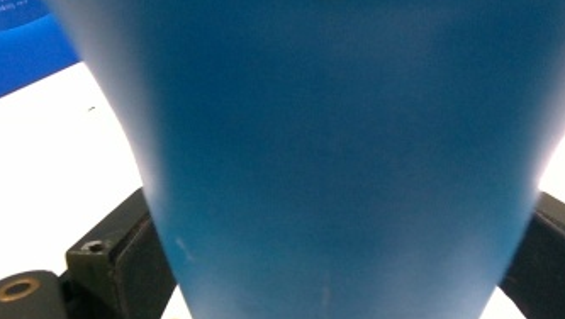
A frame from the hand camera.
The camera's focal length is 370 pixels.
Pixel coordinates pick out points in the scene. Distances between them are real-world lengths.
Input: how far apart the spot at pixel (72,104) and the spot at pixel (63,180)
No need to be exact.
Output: roughly 0.09m
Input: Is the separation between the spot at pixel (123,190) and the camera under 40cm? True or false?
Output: true
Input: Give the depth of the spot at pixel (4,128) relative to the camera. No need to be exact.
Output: roughly 0.27m
